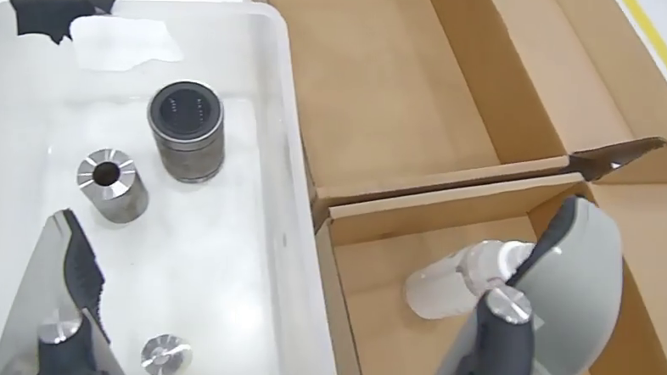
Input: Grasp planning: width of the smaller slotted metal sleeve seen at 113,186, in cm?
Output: 3.7
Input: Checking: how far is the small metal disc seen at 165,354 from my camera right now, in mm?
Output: 235
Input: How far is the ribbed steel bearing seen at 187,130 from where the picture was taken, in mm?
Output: 274
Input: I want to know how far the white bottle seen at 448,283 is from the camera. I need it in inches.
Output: 10.1
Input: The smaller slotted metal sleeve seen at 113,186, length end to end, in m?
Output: 0.056
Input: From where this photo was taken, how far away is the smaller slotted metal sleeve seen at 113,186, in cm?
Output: 26.9
